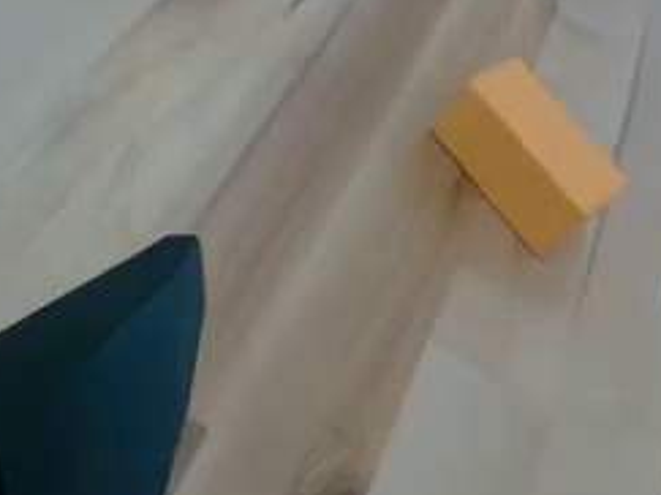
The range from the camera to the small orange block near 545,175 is 0.29 m.
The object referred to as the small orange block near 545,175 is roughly 0.06 m long.
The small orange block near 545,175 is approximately 0.04 m in width.
